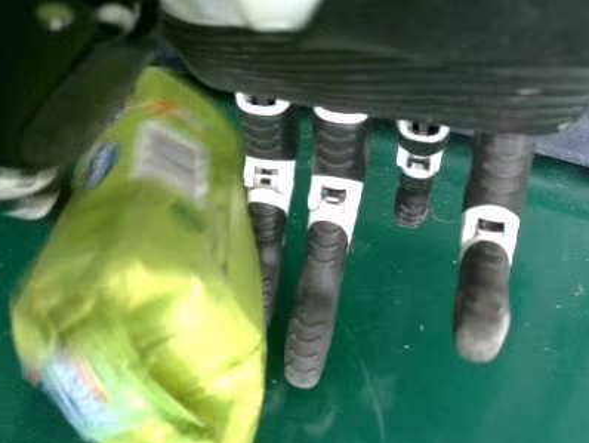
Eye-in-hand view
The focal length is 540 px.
What's the distance to pixel 280,375 from the camera position? No need to be exact. 6 inches
How far away does pixel 521,440 sit from the point where this was shot? No need to be exact. 5 inches
Work out how far pixel 526,283 is from the camera's viewpoint. No need to be exact. 7 inches
Distance of pixel 526,283 relative to pixel 280,375? No need to be exact. 4 inches
How far does pixel 508,412 lie from the point of view of this shot? No need to be exact. 5 inches
